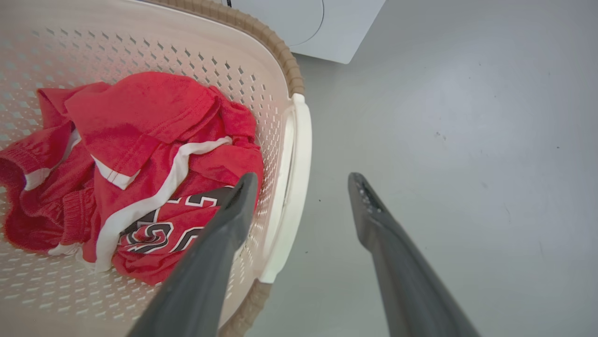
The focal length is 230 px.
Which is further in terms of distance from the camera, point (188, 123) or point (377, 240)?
point (188, 123)

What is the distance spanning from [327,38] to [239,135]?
6.48 inches

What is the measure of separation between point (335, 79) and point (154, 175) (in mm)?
283

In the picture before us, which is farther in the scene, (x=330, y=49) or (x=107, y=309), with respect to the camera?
(x=330, y=49)

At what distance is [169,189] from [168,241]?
50 millimetres

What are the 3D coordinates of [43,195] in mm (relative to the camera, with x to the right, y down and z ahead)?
(-256, 31, 220)

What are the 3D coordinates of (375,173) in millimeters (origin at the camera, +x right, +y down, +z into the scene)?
(115, 12, 335)

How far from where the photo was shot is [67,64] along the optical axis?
23.2 centimetres

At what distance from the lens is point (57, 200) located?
8.78 inches

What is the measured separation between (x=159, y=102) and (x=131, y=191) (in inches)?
3.59

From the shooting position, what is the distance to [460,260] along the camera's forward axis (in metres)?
0.322

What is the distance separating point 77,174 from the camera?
227 millimetres

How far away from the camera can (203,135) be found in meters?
0.247

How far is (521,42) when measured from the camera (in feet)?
1.518

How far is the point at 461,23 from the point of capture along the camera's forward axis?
0.444 meters

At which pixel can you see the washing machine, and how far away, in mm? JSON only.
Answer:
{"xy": [317, 23], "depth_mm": 268}

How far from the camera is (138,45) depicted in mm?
214

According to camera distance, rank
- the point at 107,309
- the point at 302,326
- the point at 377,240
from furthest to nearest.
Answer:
the point at 302,326, the point at 107,309, the point at 377,240
